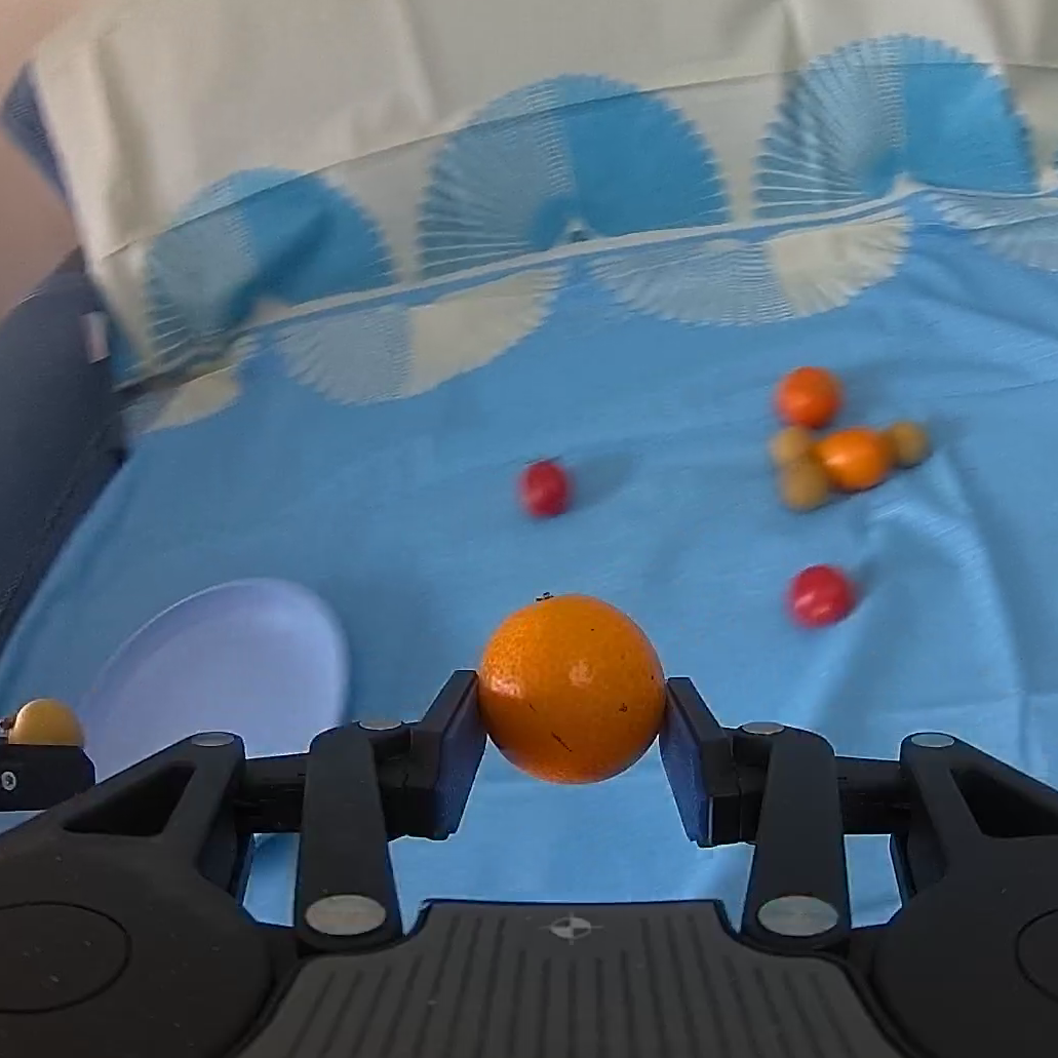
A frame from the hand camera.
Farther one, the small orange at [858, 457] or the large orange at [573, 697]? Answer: small orange
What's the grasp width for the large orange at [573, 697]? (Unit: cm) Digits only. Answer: 3.1
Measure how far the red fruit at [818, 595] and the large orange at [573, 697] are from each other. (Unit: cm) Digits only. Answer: 23.5
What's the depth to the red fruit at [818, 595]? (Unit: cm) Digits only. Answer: 32.9
